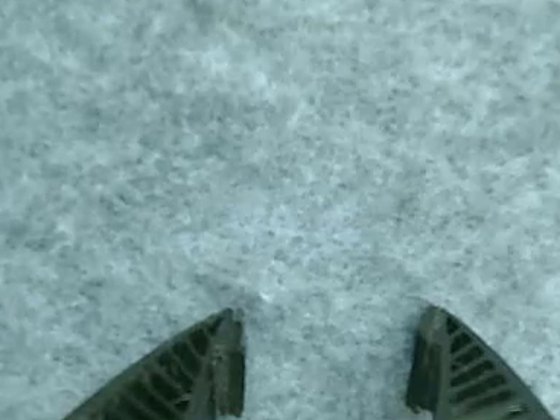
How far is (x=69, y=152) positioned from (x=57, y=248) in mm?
17

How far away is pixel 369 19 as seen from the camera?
115 millimetres

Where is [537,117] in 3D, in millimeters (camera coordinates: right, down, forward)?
(47, -17, 119)

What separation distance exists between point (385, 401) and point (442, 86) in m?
0.059

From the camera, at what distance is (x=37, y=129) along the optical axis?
112 mm

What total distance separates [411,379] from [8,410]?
7.1cm

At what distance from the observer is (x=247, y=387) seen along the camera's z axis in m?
0.119

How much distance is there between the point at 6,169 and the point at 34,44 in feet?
0.070

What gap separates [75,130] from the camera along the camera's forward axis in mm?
112

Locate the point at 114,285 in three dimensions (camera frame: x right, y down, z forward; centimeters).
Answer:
(-2.9, 1.3, 11.6)

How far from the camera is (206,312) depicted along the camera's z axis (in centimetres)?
11.8

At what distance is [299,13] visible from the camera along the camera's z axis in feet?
0.372

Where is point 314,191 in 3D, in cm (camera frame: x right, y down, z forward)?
(0.6, -0.3, 11.7)

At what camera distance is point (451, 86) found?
0.117 m

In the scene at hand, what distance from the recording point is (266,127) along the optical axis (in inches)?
4.53

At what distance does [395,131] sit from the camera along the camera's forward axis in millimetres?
117
